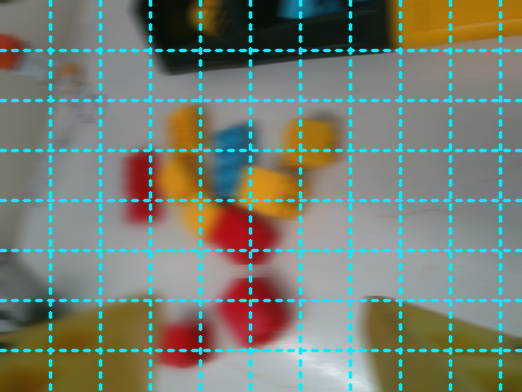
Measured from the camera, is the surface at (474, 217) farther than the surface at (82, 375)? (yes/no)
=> yes
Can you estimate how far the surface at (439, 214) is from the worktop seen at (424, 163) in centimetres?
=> I'd say 3.4 centimetres.
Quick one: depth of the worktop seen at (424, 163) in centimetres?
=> Depth: 20.4 centimetres.
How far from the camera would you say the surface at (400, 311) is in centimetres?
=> I'd estimate 8.0 centimetres.
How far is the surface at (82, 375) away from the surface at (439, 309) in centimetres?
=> Around 19.2 centimetres, point to point.
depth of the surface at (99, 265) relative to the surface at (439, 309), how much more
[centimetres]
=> 22.8 centimetres behind.
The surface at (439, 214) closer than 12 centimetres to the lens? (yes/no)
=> no
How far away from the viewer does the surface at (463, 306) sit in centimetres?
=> 17.9 centimetres.
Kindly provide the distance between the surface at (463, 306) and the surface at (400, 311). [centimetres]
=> ~13.1 centimetres
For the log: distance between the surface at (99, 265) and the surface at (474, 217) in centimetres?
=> About 41.1 centimetres, straight-line.
